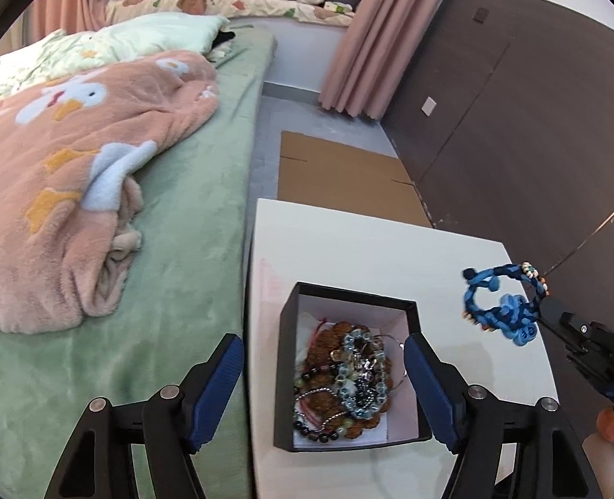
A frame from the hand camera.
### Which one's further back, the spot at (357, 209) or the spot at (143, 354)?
the spot at (357, 209)

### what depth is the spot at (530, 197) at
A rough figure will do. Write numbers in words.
sixty-three centimetres

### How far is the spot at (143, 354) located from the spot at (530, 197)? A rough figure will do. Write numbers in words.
ninety-eight centimetres

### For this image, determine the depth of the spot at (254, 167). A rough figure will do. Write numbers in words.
one hundred six centimetres

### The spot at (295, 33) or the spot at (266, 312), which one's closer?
the spot at (266, 312)

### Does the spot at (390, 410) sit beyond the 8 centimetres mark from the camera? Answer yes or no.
yes

